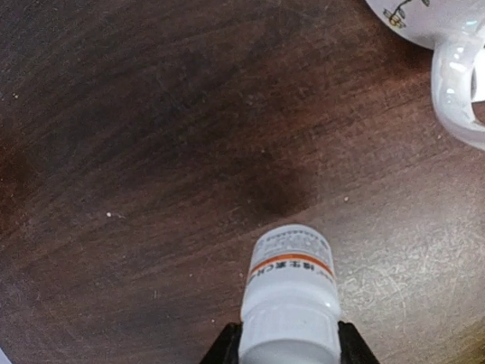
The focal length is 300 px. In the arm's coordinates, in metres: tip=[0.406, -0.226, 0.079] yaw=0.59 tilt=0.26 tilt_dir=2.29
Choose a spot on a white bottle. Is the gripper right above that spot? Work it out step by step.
White bottle: pixel (289, 348)
Going straight down, the gripper lands at: (289, 338)
Gap right in the picture: about 0.000 m
Gap up in the picture: about 0.009 m (measured parallel to the ground, though from here the point appears below the landing spot)
Picture right, in the arm's axes = (cos(yaw), sin(yaw)) = (cos(0.59), sin(0.59)) = (0.831, 0.556)
Picture up, in the arm's axes = (-sin(yaw), cos(yaw)) = (-0.556, 0.831)
Move = gap right * picture right + gap up * picture up = 0.000 * (0.831, 0.556) + 0.009 * (-0.556, 0.831) = (-0.005, 0.007) m
Target = tip + move = (0.406, -0.226) + (-0.005, 0.007) = (0.401, -0.219) m
Length of the move = sqrt((-0.005)^2 + 0.007^2) = 0.009 m
Lined up (within 0.02 m)? 0.009 < 0.02, so yes
